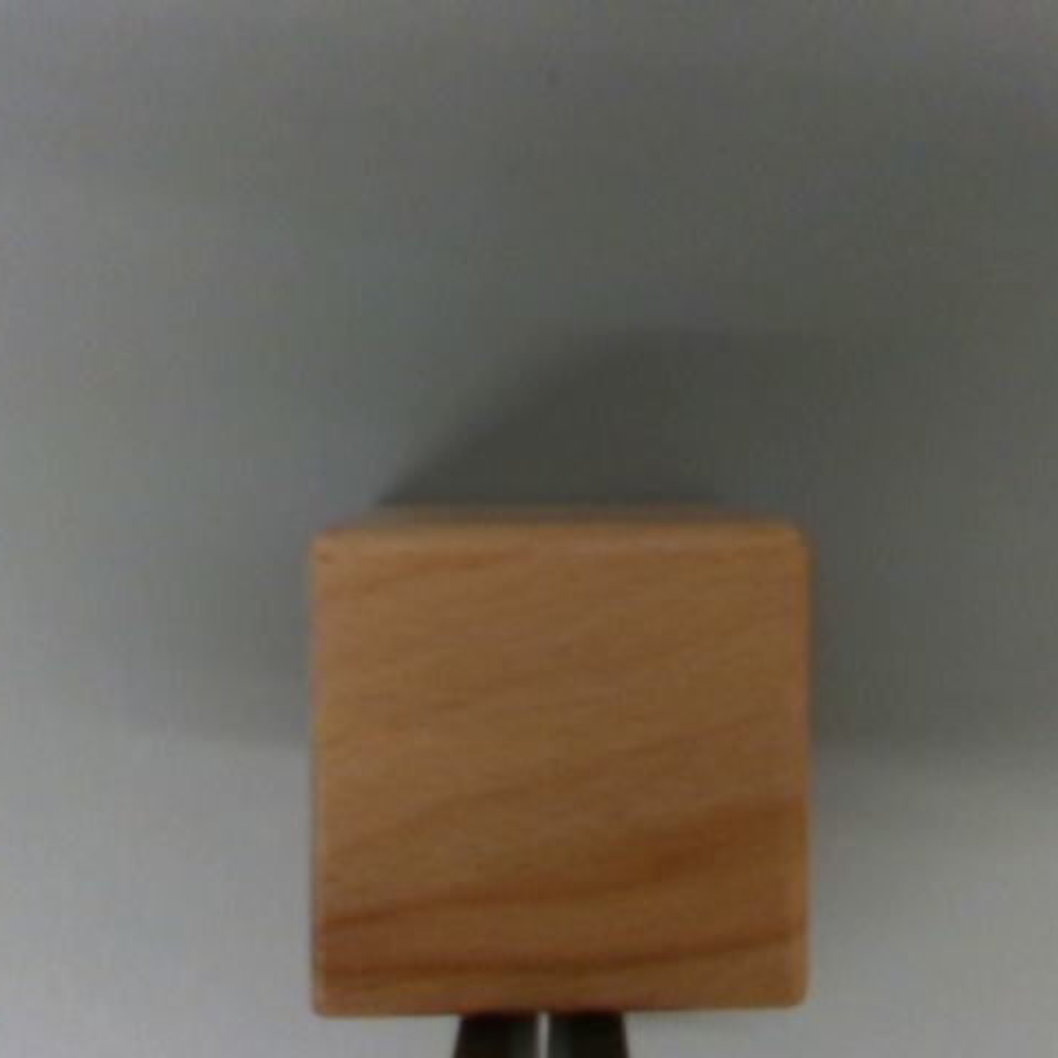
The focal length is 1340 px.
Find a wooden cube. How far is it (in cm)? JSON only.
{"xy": [560, 693], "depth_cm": 11.4}
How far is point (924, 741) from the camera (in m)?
0.161
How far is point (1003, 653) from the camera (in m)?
0.160
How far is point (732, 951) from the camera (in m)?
0.115
